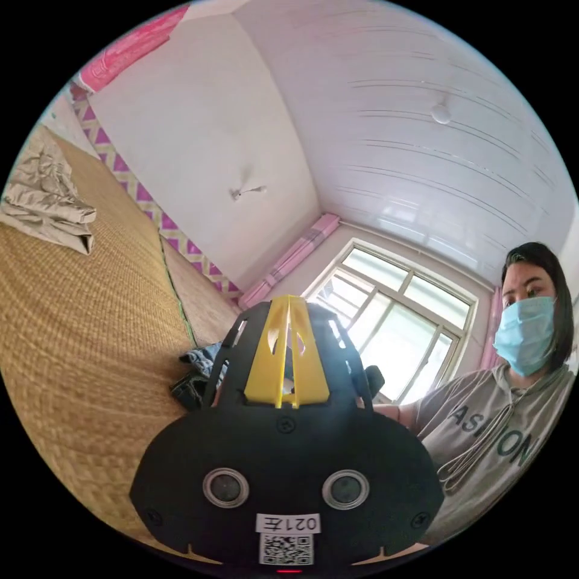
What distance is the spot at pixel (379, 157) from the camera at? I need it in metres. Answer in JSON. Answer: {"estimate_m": 1.70}
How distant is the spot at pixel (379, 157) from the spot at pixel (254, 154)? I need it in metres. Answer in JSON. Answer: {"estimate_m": 1.74}
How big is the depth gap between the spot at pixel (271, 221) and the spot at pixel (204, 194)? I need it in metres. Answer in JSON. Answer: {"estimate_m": 0.88}
